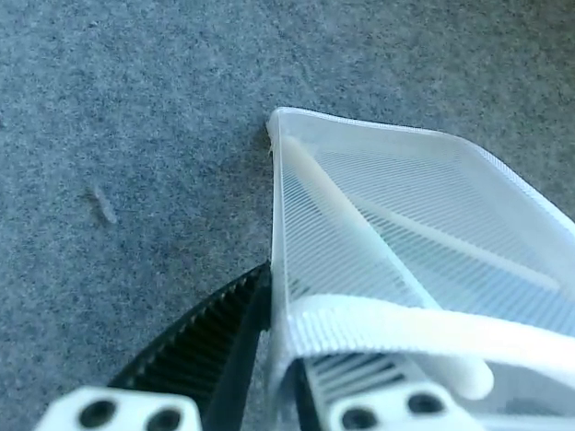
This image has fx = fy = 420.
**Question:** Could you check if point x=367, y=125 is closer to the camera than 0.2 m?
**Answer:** no

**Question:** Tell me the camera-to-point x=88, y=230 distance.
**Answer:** 0.245 m

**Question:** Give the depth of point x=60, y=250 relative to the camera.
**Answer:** 0.241 m

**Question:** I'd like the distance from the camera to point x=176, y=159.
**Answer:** 0.261 m

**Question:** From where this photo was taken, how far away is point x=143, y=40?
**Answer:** 0.272 m

